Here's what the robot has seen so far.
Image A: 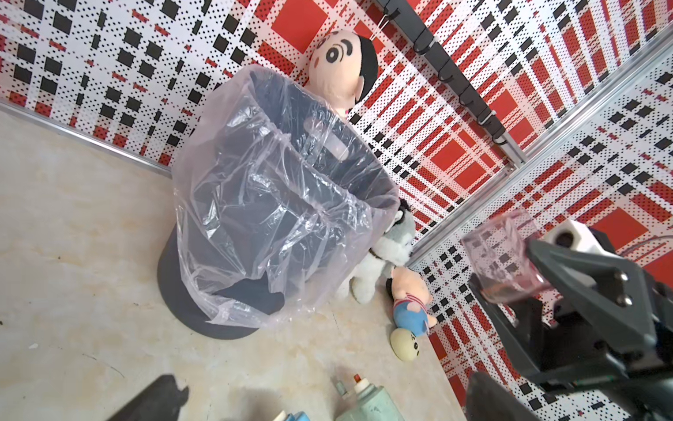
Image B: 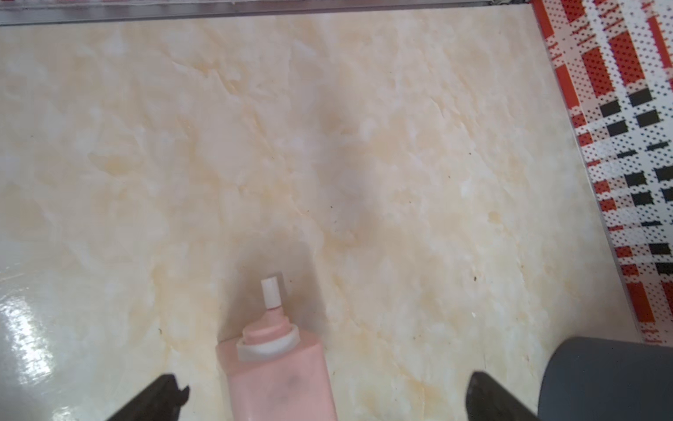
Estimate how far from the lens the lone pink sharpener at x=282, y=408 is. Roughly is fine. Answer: 144 mm
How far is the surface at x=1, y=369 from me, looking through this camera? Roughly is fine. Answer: 153 mm
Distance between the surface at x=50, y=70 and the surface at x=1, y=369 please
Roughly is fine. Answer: 170 mm
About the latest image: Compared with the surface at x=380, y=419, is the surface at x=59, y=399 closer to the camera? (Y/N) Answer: Y
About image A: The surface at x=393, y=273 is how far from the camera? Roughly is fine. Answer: 797 mm
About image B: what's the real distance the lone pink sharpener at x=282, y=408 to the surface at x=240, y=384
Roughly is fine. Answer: 24 mm
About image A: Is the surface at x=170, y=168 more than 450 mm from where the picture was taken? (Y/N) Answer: Y
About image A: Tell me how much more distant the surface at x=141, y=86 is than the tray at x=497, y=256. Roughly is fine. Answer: 260 mm
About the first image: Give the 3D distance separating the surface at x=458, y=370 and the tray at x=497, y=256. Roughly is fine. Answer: 716 mm
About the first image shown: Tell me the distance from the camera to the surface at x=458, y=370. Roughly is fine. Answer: 815 mm
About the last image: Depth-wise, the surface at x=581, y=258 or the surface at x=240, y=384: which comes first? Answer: the surface at x=240, y=384
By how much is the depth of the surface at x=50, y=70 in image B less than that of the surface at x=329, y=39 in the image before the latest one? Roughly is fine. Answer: 287 mm
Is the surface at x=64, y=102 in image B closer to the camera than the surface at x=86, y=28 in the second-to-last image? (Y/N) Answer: Y
